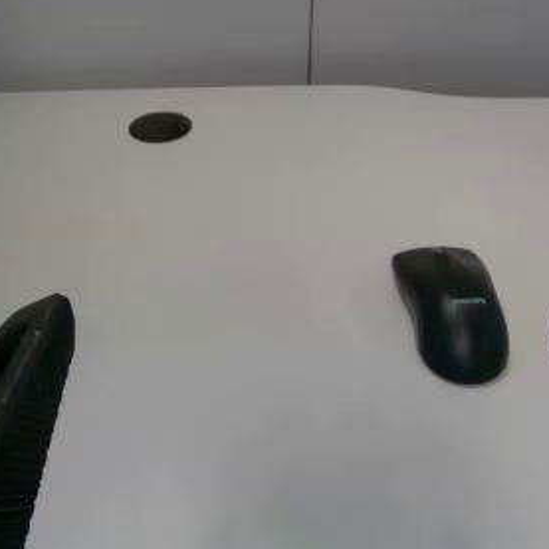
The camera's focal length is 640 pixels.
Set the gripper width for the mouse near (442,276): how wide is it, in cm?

5 cm

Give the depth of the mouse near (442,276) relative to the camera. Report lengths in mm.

401 mm

